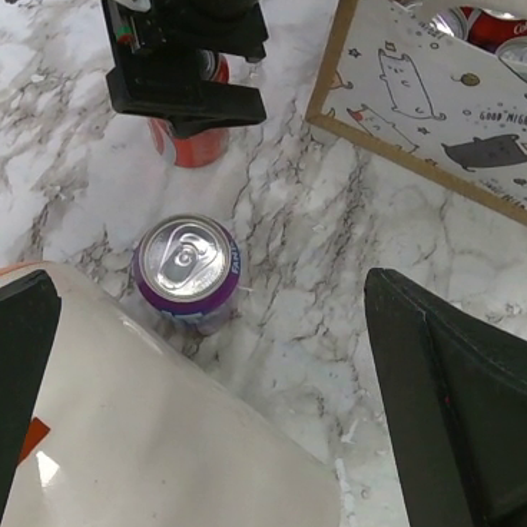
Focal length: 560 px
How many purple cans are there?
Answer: Just one.
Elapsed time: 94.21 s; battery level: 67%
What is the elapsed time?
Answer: The elapsed time is 94.21 s.
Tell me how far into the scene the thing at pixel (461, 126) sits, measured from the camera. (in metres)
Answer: roughly 0.395 m
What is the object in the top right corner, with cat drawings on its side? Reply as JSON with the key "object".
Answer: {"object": "box holding cans"}
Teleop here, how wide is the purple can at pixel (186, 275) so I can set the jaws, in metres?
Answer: roughly 0.064 m
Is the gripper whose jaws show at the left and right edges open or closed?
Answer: It is open.
